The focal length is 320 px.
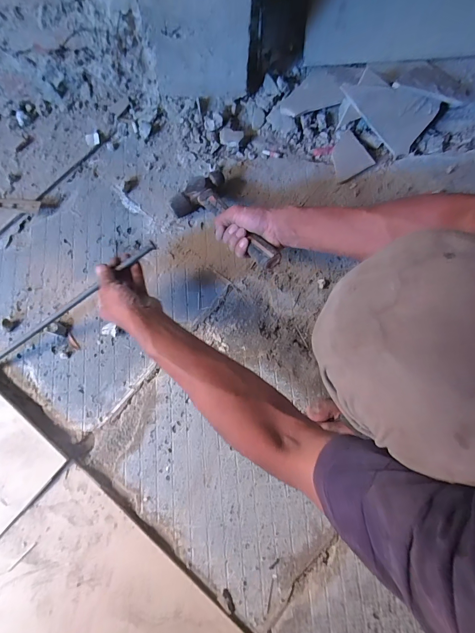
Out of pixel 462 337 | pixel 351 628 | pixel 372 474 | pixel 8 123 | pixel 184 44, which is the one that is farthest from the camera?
pixel 8 123

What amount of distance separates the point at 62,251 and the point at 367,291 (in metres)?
0.593

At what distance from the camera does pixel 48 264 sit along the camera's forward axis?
59.8cm

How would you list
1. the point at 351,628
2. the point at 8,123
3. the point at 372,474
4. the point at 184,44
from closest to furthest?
1. the point at 372,474
2. the point at 351,628
3. the point at 184,44
4. the point at 8,123

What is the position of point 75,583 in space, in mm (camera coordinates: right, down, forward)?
(-240, 397, 478)

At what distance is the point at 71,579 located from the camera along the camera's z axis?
18.84 inches

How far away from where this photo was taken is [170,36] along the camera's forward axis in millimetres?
553

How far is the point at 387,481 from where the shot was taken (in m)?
0.212

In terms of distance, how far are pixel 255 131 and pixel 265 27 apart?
296mm

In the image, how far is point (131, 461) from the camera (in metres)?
0.527

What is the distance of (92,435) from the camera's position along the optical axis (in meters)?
0.544

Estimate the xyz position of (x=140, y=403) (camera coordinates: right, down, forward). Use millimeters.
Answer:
(-165, 148, 548)

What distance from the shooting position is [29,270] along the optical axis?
59.3 centimetres

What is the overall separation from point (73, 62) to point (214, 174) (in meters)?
0.337

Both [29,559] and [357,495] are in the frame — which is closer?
[357,495]

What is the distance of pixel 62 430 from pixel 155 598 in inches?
11.40

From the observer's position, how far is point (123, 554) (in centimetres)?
48.7

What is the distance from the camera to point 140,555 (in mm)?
488

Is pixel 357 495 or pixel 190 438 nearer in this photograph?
pixel 357 495

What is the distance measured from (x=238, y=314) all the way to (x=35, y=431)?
384 millimetres

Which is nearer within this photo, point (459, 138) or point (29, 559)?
point (29, 559)

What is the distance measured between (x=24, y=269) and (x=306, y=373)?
55.2cm

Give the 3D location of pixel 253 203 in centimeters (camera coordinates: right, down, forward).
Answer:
(3.2, -22.3, 63.3)
